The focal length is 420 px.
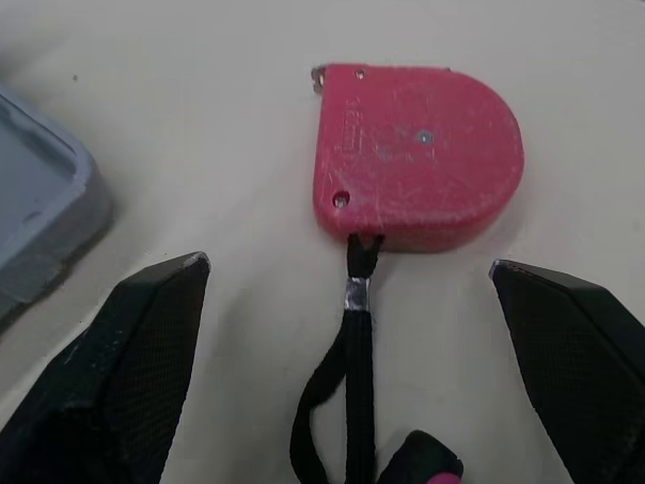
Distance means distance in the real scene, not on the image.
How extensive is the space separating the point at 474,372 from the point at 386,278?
0.03 meters

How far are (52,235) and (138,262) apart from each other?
2.2cm

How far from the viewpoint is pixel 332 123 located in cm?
12.1

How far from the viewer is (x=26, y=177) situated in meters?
0.12

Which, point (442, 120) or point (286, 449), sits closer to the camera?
point (286, 449)

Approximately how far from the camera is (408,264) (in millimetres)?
117

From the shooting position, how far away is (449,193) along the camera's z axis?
109 mm

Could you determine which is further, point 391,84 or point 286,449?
point 391,84

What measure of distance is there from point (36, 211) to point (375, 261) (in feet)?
0.32

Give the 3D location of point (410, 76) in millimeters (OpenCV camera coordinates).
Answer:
(27, -51, 127)

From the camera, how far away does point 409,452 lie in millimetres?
93

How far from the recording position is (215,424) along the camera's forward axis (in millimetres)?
98

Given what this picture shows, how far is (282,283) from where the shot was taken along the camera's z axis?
0.12 meters

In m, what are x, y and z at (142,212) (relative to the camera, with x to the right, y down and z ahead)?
(-0.054, -0.009, 0.125)

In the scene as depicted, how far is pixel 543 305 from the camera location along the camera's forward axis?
0.08 meters

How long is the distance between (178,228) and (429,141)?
76 mm

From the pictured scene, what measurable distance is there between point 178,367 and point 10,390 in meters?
0.06

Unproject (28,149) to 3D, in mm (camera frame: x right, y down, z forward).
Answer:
(-91, -29, 127)

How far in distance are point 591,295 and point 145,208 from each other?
0.12 meters

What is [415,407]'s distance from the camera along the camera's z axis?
10.0cm
